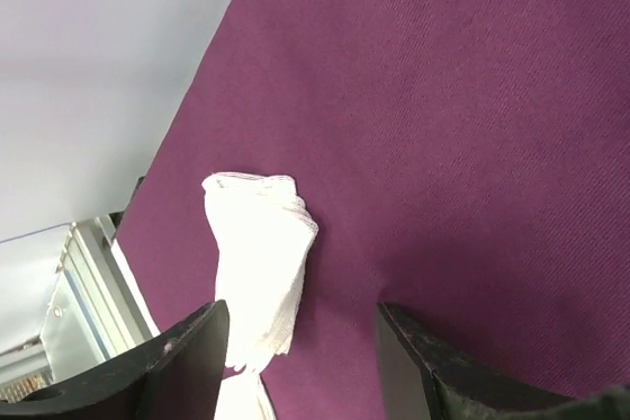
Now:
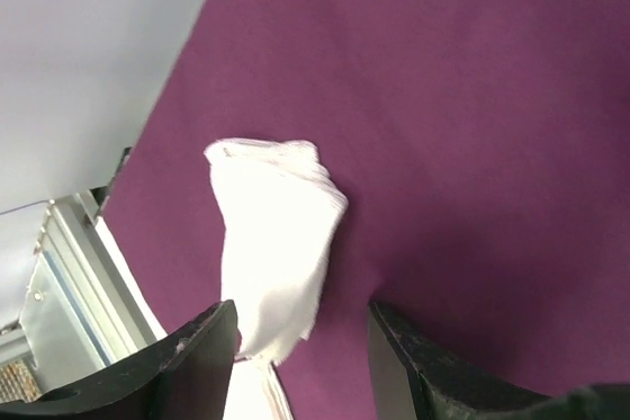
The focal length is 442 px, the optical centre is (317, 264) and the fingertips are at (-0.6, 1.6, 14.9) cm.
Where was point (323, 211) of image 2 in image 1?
[297, 236]
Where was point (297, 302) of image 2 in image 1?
[275, 319]
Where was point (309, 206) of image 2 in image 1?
[286, 233]
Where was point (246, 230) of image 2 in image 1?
[234, 253]
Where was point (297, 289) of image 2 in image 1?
[275, 307]
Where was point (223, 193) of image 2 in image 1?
[216, 219]
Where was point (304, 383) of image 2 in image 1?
[287, 396]
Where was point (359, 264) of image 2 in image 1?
[329, 284]
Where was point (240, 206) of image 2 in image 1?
[232, 232]
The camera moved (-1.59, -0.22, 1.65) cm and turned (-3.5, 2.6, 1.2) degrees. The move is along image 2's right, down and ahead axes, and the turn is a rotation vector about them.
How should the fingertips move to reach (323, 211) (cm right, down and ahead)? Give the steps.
Same point in image 1: (297, 236)
Lens distortion: small
Without the rotation = (297, 236) rotated by (3.5, -2.6, -1.2) degrees = (276, 209)
Parallax in x = 276 − 323 = -47 px
Pixels from centre = 276 − 317 = -41 px
Depth = (focal length × move right − pixels from centre × move ahead) / parallax = (442 × (-1.59) − (-41) × 1.65) / (-47) = (-702.78 − (-67.65)) / (-47) = -635.13 / (-47) = 13.5 cm
Right of the camera = (x − centre x) × depth / focal length = (323 − 317) × 13.5 / 442 = 0.2 cm
Down from the camera = (y − centre y) × depth / focal length = (211 − 264) × 13.5 / 442 = -1.6 cm
From the fingertips = (right, down, depth) − fingertips = (0.2, -1.6, 13.5) − (-0.6, 1.6, 14.9) = (0.8, -3.2, -1.4) cm
Between the fingers? no
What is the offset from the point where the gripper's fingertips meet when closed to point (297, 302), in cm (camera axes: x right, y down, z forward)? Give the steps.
Same point in image 1: (275, 319)
Lens distortion: small
Without the rotation = (275, 319) rotated by (3.5, -2.6, -1.2) degrees = (256, 293)
Parallax in x = 256 − 297 = -41 px
Pixels from centre = 256 − 317 = -61 px
Depth = (focal length × move right − pixels from centre × move ahead) / parallax = (442 × (-1.59) − (-61) × 1.65) / (-41) = (-702.78 − (-100.65)) / (-41) = -602.13 / (-41) = 14.7 cm
Right of the camera = (x − centre x) × depth / focal length = (297 − 317) × 14.7 / 442 = -0.7 cm
Down from the camera = (y − centre y) × depth / focal length = (302 − 264) × 14.7 / 442 = 1.3 cm
From the fingertips = (right, down, depth) − fingertips = (-0.7, 1.3, 14.7) − (-0.6, 1.6, 14.9) = (-0.1, -0.3, -0.2) cm
Between the fingers? yes
